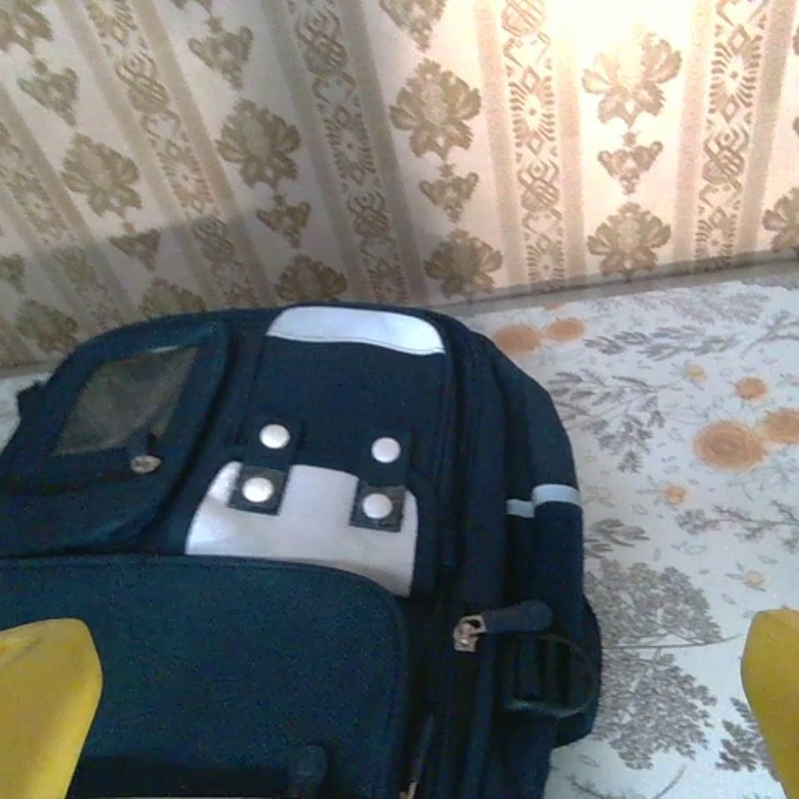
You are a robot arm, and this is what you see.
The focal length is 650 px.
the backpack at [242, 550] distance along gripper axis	17.2 cm
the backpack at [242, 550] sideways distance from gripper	7.8 cm left
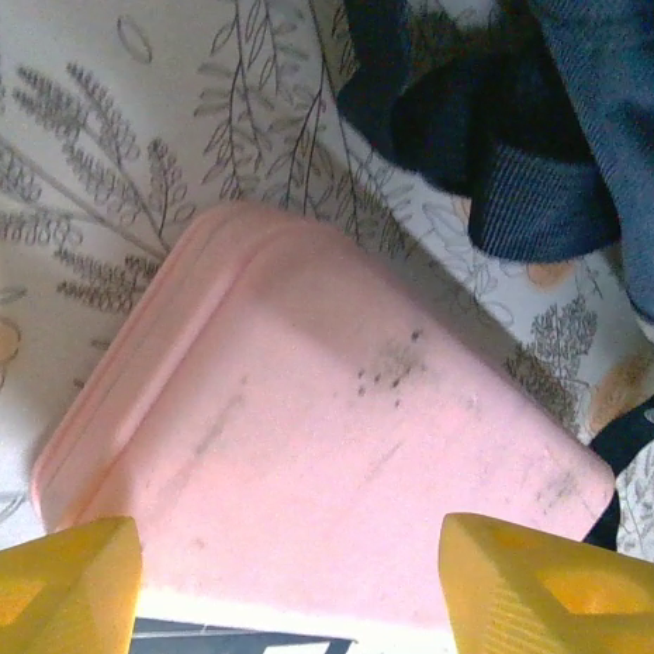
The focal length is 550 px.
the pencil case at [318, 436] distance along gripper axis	2.5 cm
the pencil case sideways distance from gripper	0.6 cm right
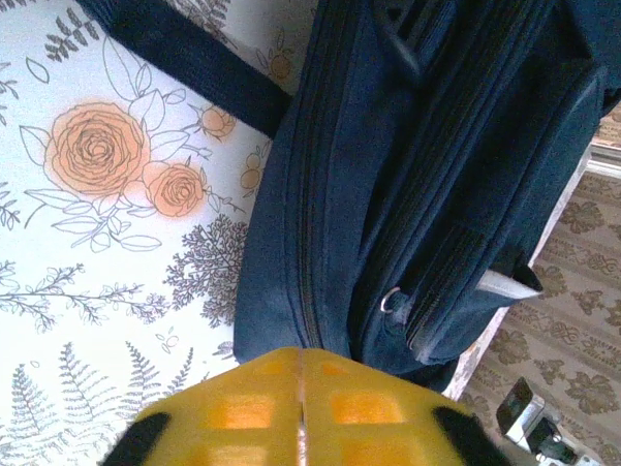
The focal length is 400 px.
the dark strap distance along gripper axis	11.1 cm
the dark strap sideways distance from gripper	5.5 cm left
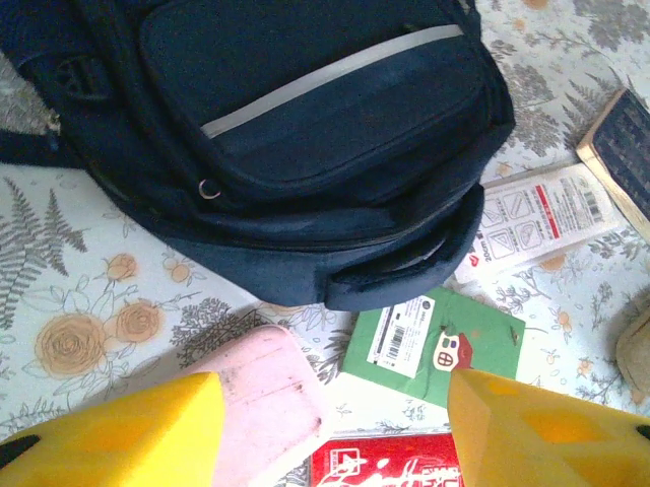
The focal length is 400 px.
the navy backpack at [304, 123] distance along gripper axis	18.8 cm
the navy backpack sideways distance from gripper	1.8 cm left
